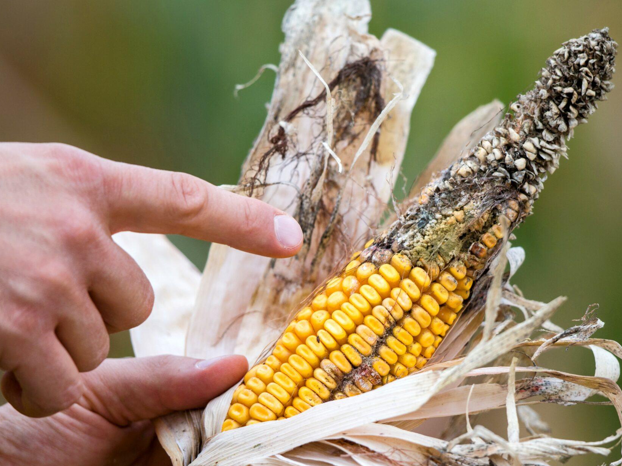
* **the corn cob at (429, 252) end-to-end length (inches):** 7.5
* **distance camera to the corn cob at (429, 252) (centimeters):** 25.4
